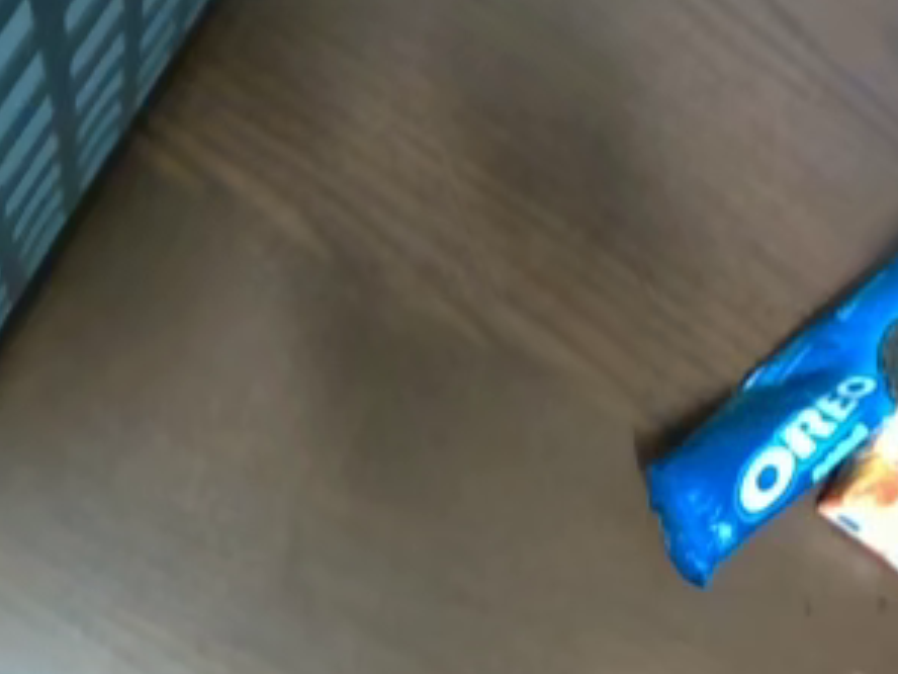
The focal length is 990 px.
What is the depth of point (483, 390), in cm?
41.6
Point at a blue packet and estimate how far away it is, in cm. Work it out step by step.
Location: (814, 399)
Edges: (771, 359), (852, 450)
Size in pixels = sqrt((852 - 771)^2 + (450 - 359)^2) = 122 px
True size: about 5.4 cm
Depth = focal length * true size / size in pixels = 990 * 5.4 / 122 = 43.8 cm
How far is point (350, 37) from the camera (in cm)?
42.2
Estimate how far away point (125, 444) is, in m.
0.380
